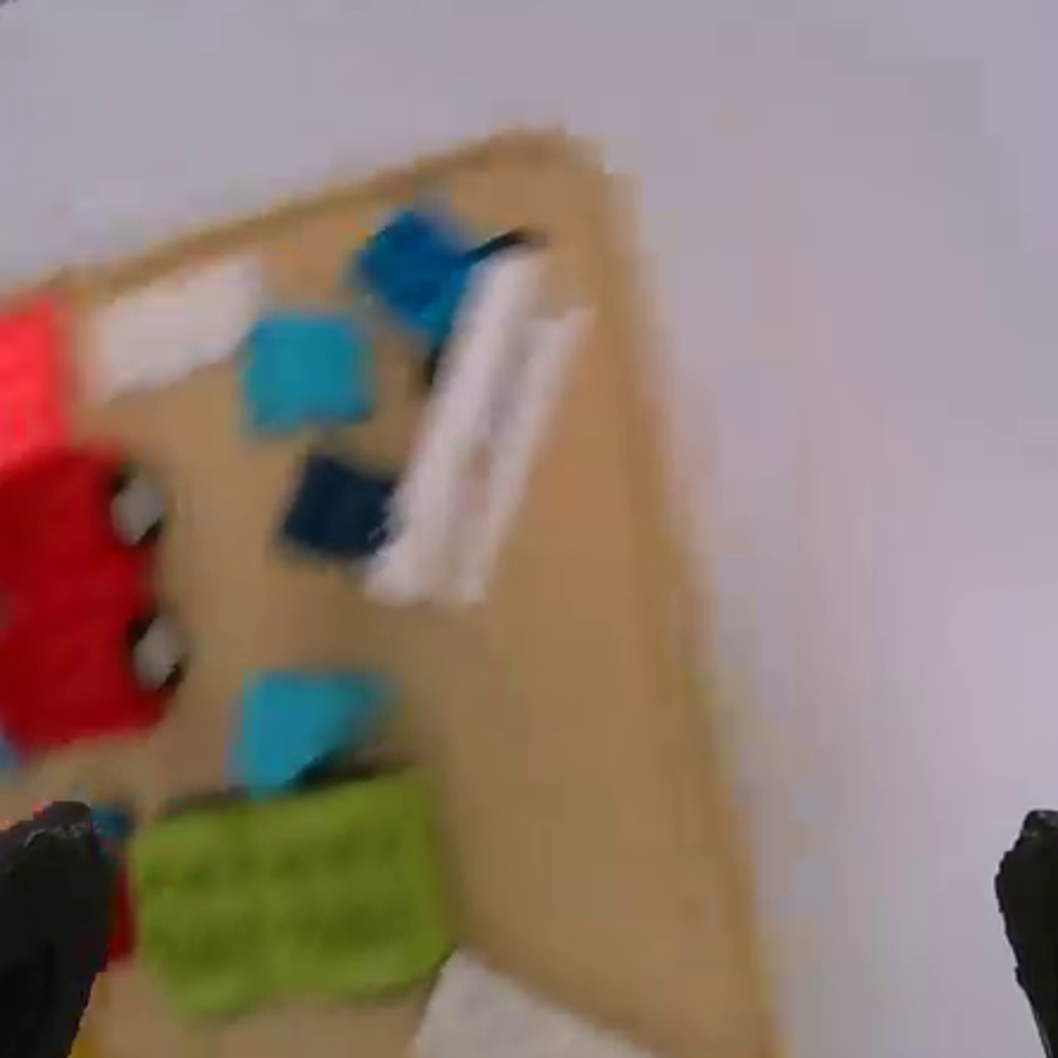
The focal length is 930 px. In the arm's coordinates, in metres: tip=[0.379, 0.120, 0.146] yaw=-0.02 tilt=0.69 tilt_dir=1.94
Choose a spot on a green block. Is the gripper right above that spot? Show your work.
Green block: at (305, 888)
Going straight down, the gripper lands at: (741, 751)
Gap right in the picture ≈ -0.119 m
Gap up in the picture ≈ -0.037 m
Picture right, in the arm's axes = (cos(yaw), sin(yaw)) = (cos(-0.02), sin(-0.02)) = (1.000, -0.020)
Picture up, in the arm's axes = (-sin(yaw), cos(yaw)) = (0.020, 1.000)
Move = gap right × picture right + gap up × picture up = -0.119 × (1.000, -0.020) + (-0.037) × (0.020, 1.000) = (-0.120, -0.035) m
New position = tip + move = (0.379, 0.120) + (-0.120, -0.035) = (0.259, 0.085) m
Distance to move = √((-0.120)² + (-0.035)²) = 0.125 m
Lined up (within 0.02 m)? 0.125 ≥ 0.02, so no
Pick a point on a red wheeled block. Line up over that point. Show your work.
Red wheeled block: at (67, 614)
Going straight down, the gripper lands at: (741, 751)
Gap right in the picture ≈ -0.206 m
Gap up in the picture ≈ 0.043 m
Picture right, in the arm's axes = (cos(yaw), sin(yaw)) = (cos(-0.02), sin(-0.02)) = (1.000, -0.020)
Picture up, in the arm's axes = (-sin(yaw), cos(yaw)) = (0.020, 1.000)
Move = gap right × picture right + gap up × picture up = -0.206 × (1.000, -0.020) + 0.043 × (0.020, 1.000) = (-0.205, 0.047) m
New position = tip + move = (0.379, 0.120) + (-0.205, 0.047) = (0.174, 0.167) m
Distance to move = √((-0.205)² + 0.047²) = 0.210 m
Lined up before moving (within 0.02 m)? 0.210 ≥ 0.02, so no
